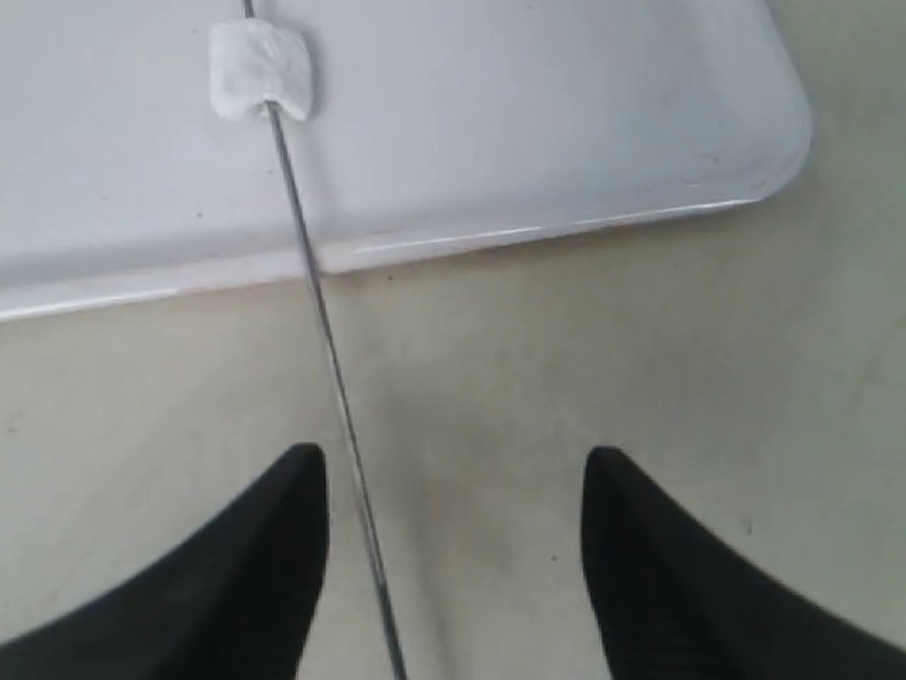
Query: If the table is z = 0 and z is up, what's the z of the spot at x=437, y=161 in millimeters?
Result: Its height is 0 mm.
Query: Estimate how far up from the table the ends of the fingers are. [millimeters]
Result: The tips are 38 mm up.
